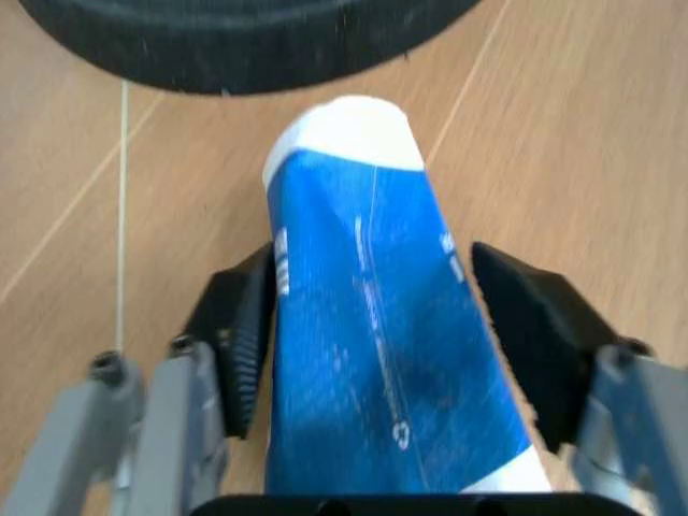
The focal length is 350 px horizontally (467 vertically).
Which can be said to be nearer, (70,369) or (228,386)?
(228,386)

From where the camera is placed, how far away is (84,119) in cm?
18.3

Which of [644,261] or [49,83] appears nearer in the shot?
[644,261]

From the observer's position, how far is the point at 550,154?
171mm

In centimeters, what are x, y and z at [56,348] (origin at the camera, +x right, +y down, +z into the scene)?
(-12.6, 2.9, 15.2)

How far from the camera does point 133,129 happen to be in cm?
18.1

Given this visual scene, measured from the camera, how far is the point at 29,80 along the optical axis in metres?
0.191

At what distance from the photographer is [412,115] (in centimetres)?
17.9

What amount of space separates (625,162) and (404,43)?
0.118m

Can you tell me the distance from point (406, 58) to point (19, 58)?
0.716 feet

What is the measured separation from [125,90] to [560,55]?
0.774 ft

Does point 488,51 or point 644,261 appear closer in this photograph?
point 644,261

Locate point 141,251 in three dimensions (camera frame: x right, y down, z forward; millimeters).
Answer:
(-94, -3, 163)

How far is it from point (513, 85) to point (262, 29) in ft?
0.424

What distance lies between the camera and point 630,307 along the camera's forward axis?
151mm

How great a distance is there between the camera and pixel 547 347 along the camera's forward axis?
3.69 inches

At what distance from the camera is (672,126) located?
174mm
